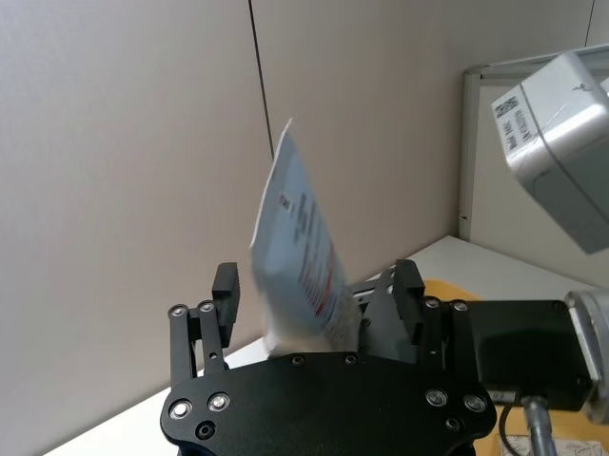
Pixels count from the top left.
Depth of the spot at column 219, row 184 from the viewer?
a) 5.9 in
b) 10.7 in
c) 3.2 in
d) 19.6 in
d
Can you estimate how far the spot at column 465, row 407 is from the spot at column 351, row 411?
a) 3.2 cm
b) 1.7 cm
a
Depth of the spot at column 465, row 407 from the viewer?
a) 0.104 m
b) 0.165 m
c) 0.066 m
a
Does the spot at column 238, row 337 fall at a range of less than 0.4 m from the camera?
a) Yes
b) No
b
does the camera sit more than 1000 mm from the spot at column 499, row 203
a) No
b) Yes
a
